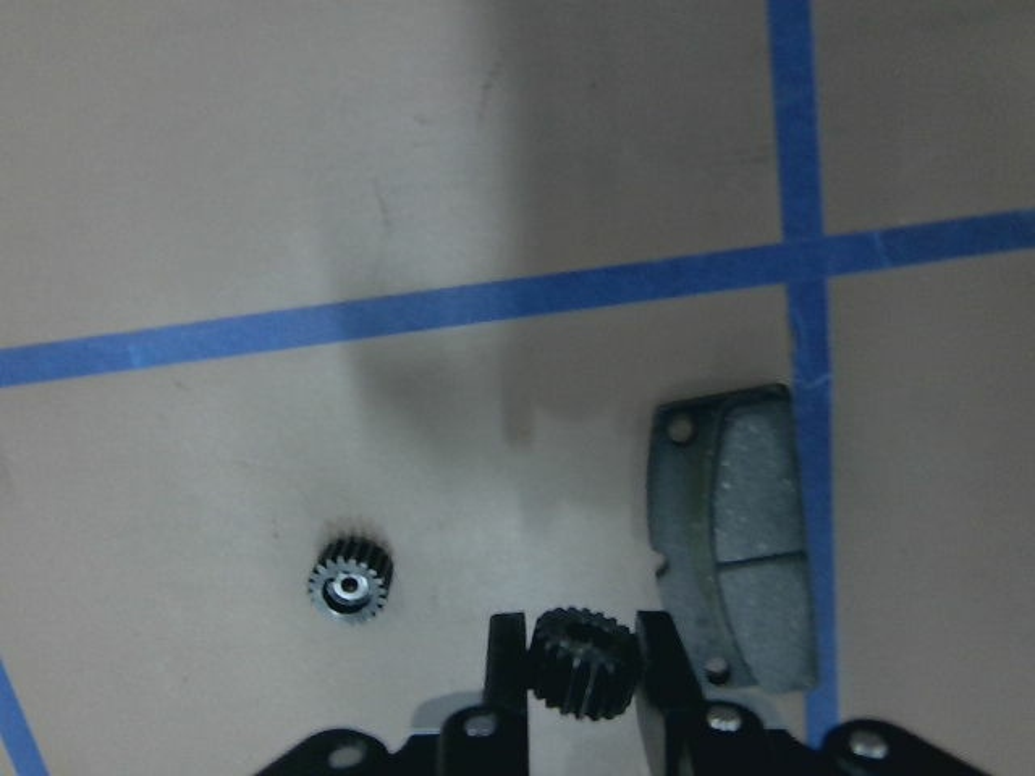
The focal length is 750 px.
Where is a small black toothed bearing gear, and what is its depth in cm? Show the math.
Location: (584, 655)
Edges: (529, 650), (637, 677)
Apparent size = sqrt((637 - 529)**2 + (677 - 650)**2) = 111 px
Physical size ~ 2.0 cm
Depth = focal length * physical size / apparent size = 750 * 2.0 / 111 = 13.5 cm
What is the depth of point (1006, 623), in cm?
21.6
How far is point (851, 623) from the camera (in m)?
0.21
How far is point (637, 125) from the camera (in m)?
0.18
